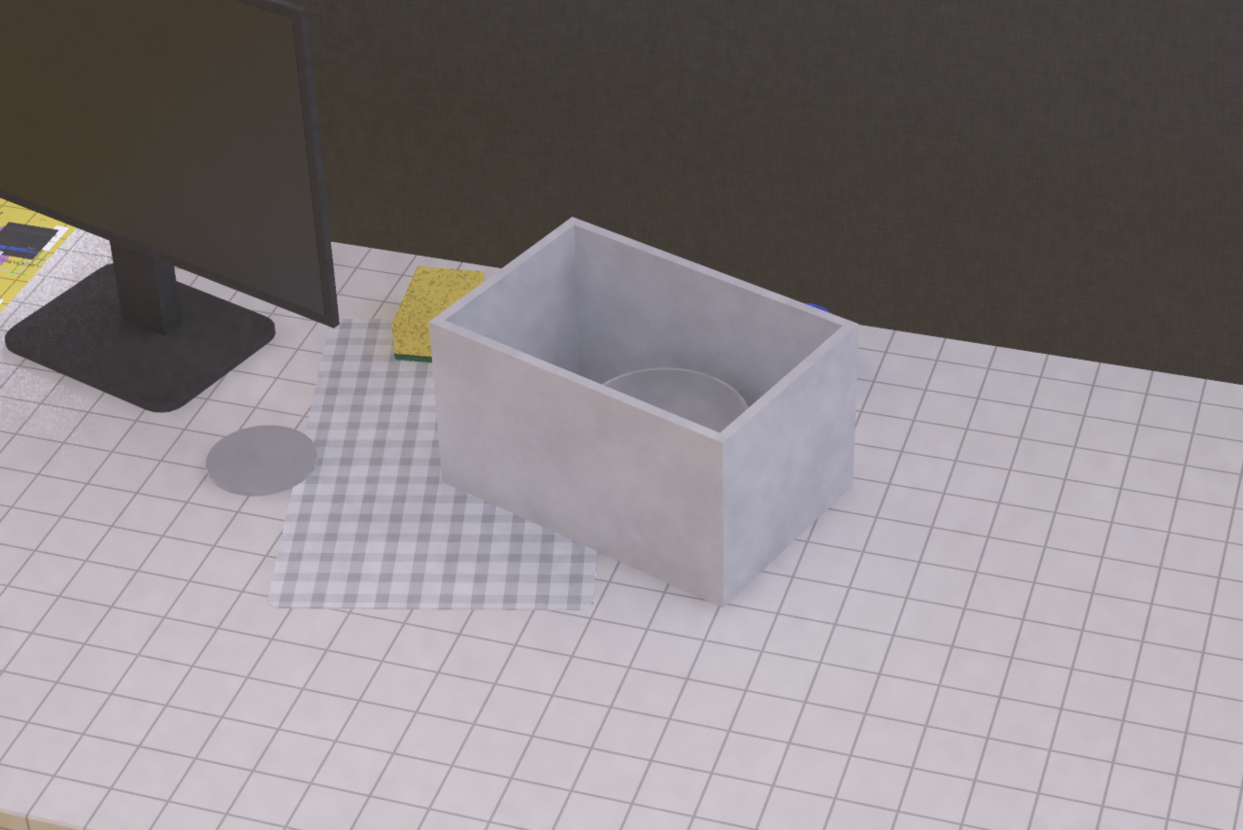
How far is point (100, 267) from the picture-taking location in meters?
2.590

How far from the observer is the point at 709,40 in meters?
2.697

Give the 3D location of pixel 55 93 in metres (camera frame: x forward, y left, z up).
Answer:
(2.379, 0.512, 0.291)

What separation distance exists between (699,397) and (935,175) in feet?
1.752

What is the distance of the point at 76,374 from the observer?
8.027 ft

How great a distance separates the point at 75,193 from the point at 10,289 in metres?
1.347

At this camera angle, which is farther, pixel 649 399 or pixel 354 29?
pixel 354 29

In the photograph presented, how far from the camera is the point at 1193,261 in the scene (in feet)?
8.765

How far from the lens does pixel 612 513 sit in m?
2.192

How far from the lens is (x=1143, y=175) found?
263.2 centimetres

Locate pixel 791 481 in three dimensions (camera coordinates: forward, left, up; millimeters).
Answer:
(2191, -142, -55)

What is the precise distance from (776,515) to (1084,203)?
2.174 ft

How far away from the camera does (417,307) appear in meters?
2.461

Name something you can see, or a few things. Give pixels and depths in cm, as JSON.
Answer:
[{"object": "coaster", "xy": [261, 460], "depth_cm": 233.7}]

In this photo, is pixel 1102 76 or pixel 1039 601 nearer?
pixel 1039 601

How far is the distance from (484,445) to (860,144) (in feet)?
2.177

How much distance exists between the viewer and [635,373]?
7.534ft

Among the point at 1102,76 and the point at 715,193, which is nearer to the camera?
the point at 1102,76
